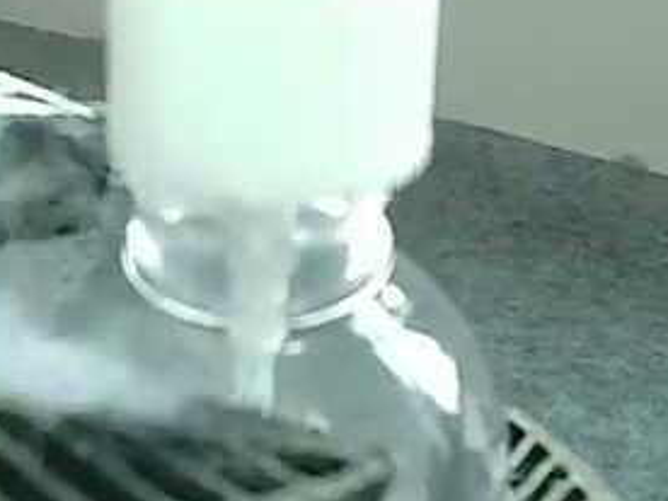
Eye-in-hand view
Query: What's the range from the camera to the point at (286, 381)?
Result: 0.078 metres.
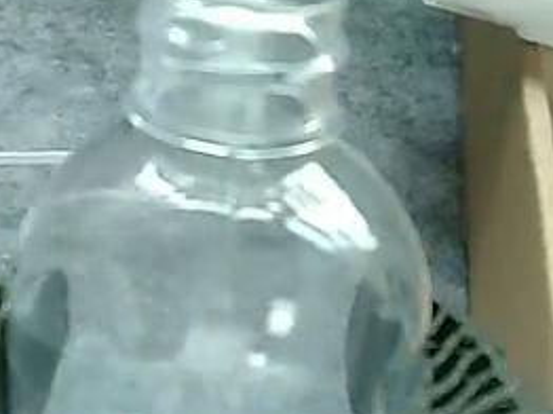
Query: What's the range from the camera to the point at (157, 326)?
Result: 0.126 metres.
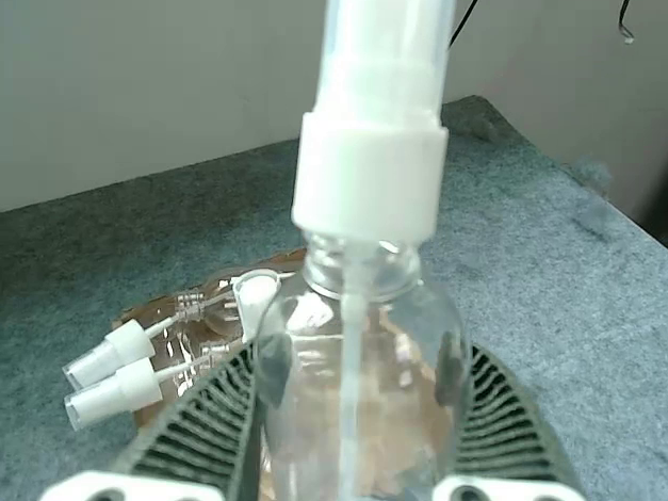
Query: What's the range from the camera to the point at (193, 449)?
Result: 0.086 metres.
